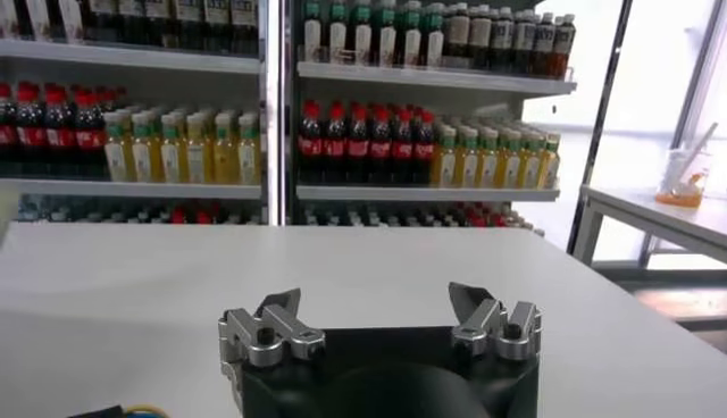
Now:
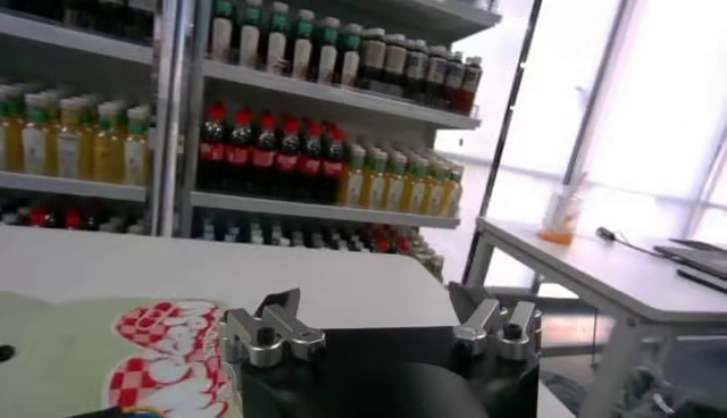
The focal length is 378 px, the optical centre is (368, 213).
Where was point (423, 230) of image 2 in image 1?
[518, 204]
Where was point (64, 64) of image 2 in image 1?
[180, 85]
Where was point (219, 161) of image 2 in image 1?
[319, 155]
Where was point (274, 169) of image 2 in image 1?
[369, 158]
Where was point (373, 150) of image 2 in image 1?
[462, 128]
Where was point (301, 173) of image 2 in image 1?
[395, 158]
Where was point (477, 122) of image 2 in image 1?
[572, 85]
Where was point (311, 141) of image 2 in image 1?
[402, 126]
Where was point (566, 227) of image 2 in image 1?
[693, 187]
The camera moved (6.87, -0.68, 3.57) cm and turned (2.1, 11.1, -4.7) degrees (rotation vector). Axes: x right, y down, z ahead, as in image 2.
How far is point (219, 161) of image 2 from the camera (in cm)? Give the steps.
In image 1: (319, 155)
Lens distortion: small
Corrected for the turn = (319, 155) rotated by (-2.1, -11.1, 4.7) degrees = (247, 160)
Shift in x = 247 - 219 = 28 px
Pixels from centre = 247 - 368 = -121 px
Depth = (focal length · move right - pixels from centre · move ahead) / shift = (378 · 6.87 - (-121) · 3.57) / 28 = (2596.86 - (-431.97)) / 28 = 3028.83 / 28 = 108.2 cm
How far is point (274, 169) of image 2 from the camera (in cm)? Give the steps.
In image 1: (369, 158)
Lens distortion: small
Corrected for the turn = (369, 158) rotated by (-2.1, -11.1, 4.7) degrees = (299, 169)
Shift in x = 299 - 274 = 25 px
Pixels from centre = 299 - 368 = -69 px
Depth = (focal length · move right - pixels from centre · move ahead) / shift = (378 · 6.87 - (-69) · 3.57) / 25 = (2596.86 - (-246.33)) / 25 = 2843.19 / 25 = 113.7 cm
